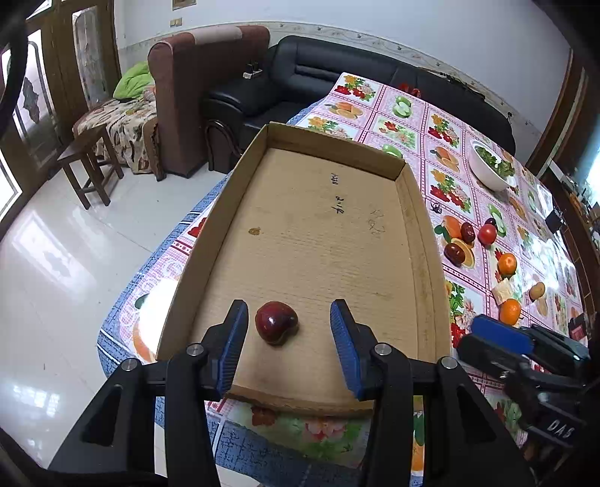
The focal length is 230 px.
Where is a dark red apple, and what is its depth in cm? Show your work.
Position in the image: (276, 320)
Edges: (260, 335), (290, 306)
Size in pixels = sqrt((290 - 260)^2 + (335 - 306)^2) = 42 px
Actual size: about 2.9 cm
Distance from the camera = focal length * actual size / size in pixels = 230 * 2.9 / 42 = 15.9 cm
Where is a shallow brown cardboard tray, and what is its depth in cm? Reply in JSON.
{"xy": [371, 256], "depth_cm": 21.8}
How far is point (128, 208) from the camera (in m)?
1.226
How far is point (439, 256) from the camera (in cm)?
18.6
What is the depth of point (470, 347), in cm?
8.9
